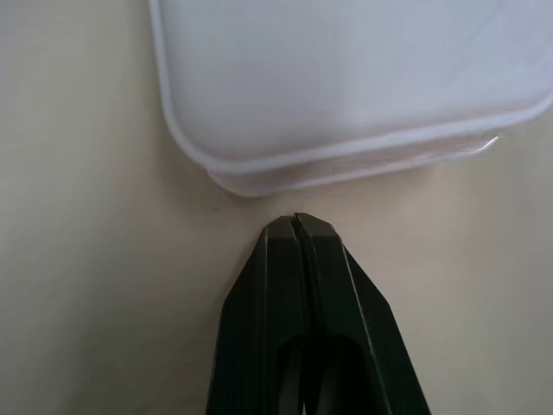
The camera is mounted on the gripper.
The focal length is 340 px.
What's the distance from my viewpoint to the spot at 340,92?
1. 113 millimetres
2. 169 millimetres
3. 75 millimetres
3.
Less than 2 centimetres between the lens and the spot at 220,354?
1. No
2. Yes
1.
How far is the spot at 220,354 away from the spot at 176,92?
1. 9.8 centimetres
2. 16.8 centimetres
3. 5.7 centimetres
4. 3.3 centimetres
3.
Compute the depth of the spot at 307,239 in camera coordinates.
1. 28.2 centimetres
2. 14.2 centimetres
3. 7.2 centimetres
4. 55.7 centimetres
3.
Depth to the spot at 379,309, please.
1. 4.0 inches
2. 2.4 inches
2.
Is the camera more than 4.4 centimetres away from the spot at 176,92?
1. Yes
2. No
1.
